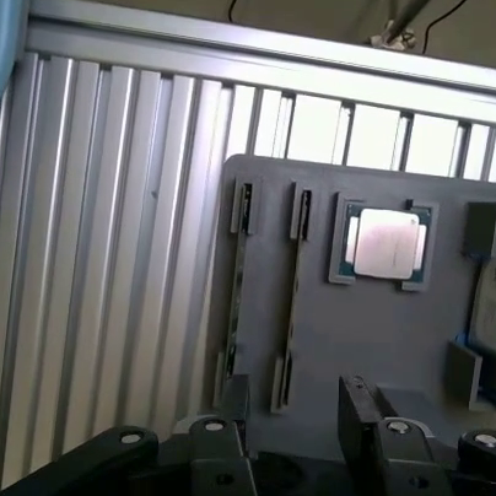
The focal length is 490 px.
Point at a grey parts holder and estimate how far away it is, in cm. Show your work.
Pixel: (297, 324)
Edge pixels: (213, 299), (467, 326)
Span in the image = √((467 - 213)² + (326 - 299)²) = 255 px
True span ≈ 17.1 cm
Distance from the camera = focal length × true span / span in the image = 490 × 17.1 / 255 = 32.9 cm
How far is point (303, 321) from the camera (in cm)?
31.9
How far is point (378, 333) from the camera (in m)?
0.320
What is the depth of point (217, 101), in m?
0.318
